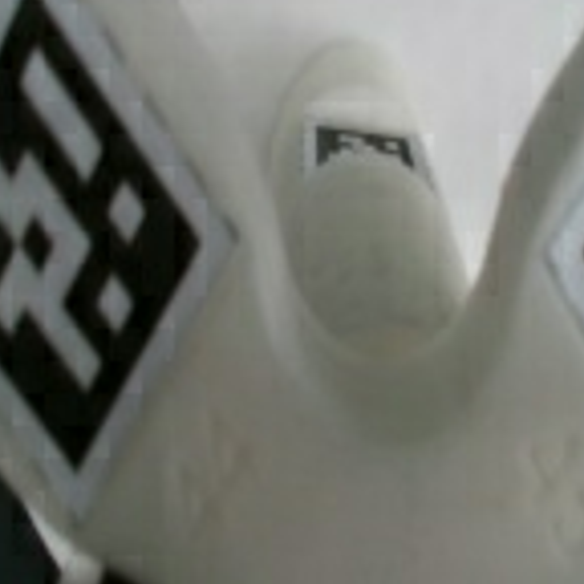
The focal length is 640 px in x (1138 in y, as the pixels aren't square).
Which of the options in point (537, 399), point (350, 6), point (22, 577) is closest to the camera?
point (537, 399)

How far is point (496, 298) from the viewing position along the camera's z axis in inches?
2.47

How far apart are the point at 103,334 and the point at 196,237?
0.43 inches

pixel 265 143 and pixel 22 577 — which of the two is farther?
pixel 22 577

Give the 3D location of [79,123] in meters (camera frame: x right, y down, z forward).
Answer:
(-0.019, -0.009, 0.059)

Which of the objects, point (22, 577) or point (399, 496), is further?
point (22, 577)

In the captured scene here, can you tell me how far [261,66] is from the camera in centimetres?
16.7

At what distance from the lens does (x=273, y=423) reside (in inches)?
2.56

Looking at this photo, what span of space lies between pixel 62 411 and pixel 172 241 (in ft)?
0.05

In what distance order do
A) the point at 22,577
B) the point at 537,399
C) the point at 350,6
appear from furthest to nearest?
the point at 22,577 → the point at 350,6 → the point at 537,399

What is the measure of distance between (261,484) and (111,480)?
0.01m

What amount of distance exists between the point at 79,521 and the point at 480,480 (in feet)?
0.14

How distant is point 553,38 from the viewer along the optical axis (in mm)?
162

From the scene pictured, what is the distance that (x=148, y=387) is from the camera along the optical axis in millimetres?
65

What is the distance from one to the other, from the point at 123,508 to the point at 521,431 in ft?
0.13

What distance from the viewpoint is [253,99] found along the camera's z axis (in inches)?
6.66

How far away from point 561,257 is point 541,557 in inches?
0.75

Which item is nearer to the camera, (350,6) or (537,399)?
(537,399)

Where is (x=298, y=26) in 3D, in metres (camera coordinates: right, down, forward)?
(0.002, -0.039, 0.164)

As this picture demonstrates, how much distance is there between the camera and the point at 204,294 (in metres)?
0.06

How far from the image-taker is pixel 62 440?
0.07m

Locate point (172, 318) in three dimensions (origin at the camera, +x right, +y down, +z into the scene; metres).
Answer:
(-0.011, 0.001, 0.063)

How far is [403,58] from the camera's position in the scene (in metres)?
0.17
